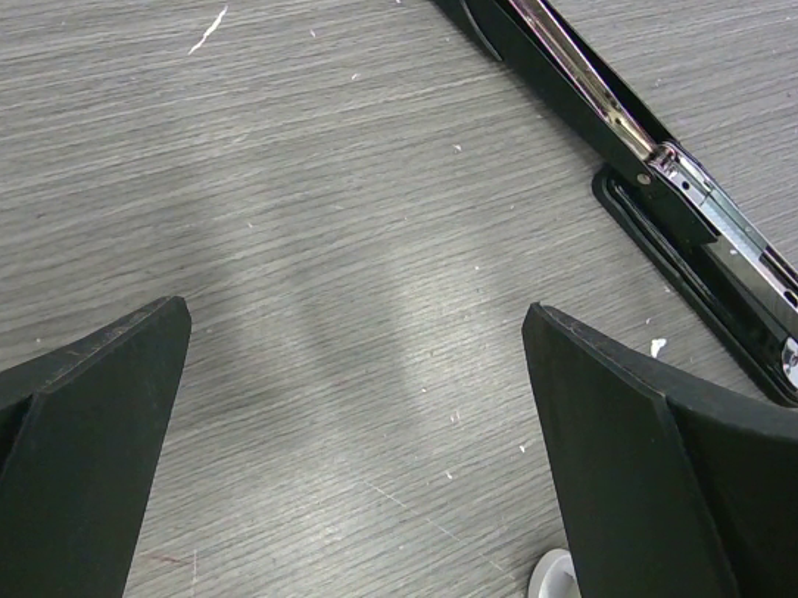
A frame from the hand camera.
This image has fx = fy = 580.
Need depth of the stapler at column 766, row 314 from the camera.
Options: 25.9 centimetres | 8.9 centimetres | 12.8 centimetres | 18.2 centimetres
25.9 centimetres

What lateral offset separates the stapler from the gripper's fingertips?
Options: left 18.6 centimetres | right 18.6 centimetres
right 18.6 centimetres

